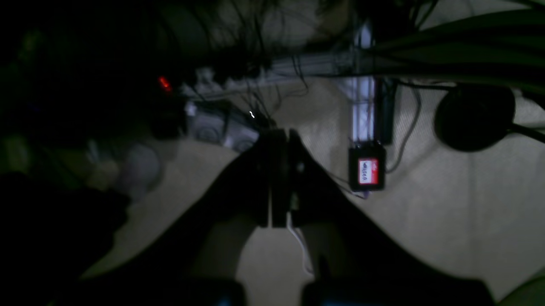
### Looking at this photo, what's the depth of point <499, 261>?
It's about 28.0 centimetres away.

